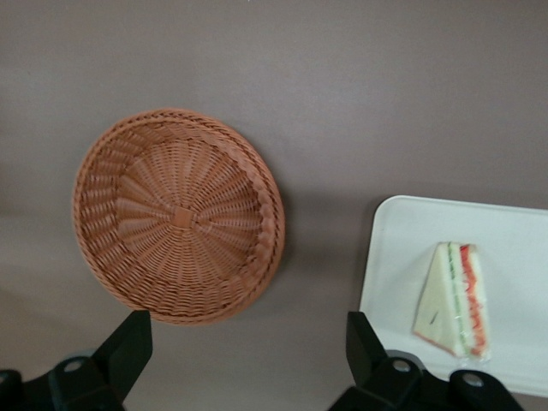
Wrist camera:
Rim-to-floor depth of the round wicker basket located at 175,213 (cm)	4
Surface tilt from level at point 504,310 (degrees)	0
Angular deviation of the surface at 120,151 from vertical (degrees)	30
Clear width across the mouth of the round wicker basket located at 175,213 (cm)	27
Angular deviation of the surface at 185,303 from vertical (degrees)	32
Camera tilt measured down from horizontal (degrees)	77
